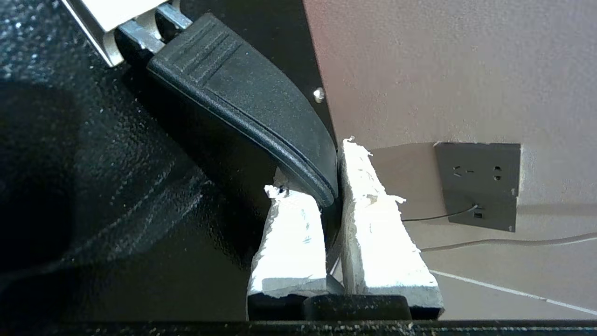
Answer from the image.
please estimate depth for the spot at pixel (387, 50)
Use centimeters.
Around 32.2 cm.
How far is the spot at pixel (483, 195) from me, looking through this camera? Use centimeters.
Around 41.3 cm.
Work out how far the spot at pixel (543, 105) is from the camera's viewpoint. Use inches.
Around 11.4 in.
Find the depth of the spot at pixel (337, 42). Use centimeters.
Around 34.3 cm.
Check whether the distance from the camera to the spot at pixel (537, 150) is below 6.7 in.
No.
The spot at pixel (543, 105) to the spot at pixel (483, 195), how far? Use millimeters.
Around 160 mm.
